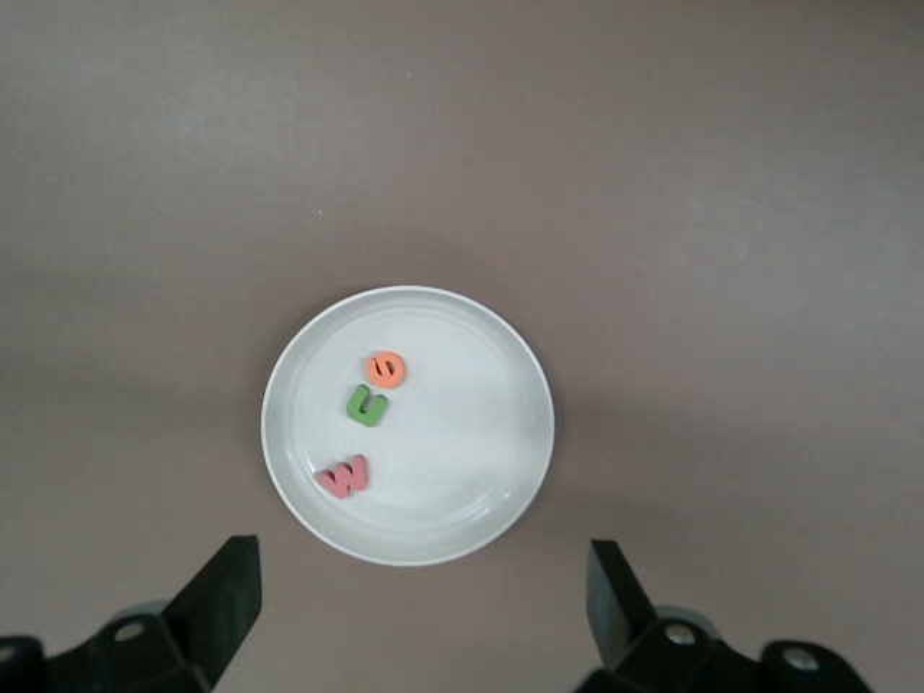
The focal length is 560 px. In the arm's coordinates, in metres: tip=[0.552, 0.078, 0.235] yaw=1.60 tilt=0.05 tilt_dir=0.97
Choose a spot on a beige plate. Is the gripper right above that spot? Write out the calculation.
Beige plate: at (462, 432)
Going straight down, the gripper lands at: (434, 386)
Gap right in the picture ≈ 0.020 m
Gap up in the picture ≈ -0.035 m
Picture right, in the arm's axes = (cos(yaw), sin(yaw)) = (cos(1.60), sin(1.60)) = (-0.029, 1.000)
Picture up, in the arm's axes = (-sin(yaw), cos(yaw)) = (-1.000, -0.029)
Move = gap right × picture right + gap up × picture up = 0.020 × (-0.029, 1.000) + (-0.035) × (-1.000, -0.029) = (0.034, 0.021) m
Goal = tip + move = (0.552, 0.078) + (0.034, 0.021) = (0.586, 0.099) m
Distance to move = √(0.034² + 0.021²) = 0.040 m
Lined up (within 0.02 m)? 0.040 ≥ 0.02, so no
